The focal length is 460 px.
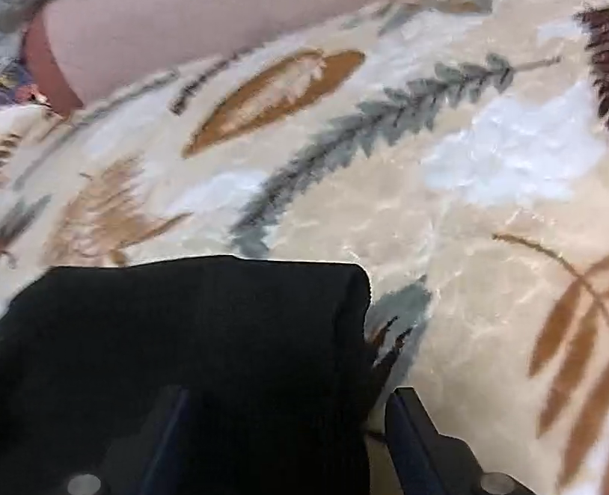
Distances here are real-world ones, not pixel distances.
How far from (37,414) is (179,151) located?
0.251 m

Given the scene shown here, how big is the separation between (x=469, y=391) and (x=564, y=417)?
3.9 cm

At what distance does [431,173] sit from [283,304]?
5.29 inches

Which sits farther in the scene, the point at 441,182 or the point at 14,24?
the point at 14,24

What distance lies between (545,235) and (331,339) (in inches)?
4.66

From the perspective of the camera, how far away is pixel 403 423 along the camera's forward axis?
101 mm

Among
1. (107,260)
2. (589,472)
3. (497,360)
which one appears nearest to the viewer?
(589,472)

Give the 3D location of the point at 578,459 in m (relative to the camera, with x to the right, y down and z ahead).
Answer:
(0.097, 0.072, 0.127)

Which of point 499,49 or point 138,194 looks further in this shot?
point 138,194

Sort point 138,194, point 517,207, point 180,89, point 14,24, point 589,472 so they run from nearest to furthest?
point 589,472
point 517,207
point 138,194
point 180,89
point 14,24

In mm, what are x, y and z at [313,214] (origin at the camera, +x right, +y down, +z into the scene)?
(5, -19, 258)

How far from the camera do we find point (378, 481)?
0.151m

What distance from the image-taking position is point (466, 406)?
0.517 feet

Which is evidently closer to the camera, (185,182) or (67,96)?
(185,182)

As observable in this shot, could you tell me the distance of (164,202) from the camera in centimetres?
32.1

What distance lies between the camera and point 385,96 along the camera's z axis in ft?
1.014

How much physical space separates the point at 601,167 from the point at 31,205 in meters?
0.490

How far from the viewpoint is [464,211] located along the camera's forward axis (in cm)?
21.5

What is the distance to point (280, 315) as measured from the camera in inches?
5.75

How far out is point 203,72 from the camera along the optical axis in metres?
0.476

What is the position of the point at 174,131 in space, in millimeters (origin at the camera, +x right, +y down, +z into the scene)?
(-115, -105, 392)

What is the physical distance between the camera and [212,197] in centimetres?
30.4

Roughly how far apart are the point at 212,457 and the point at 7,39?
0.760 meters
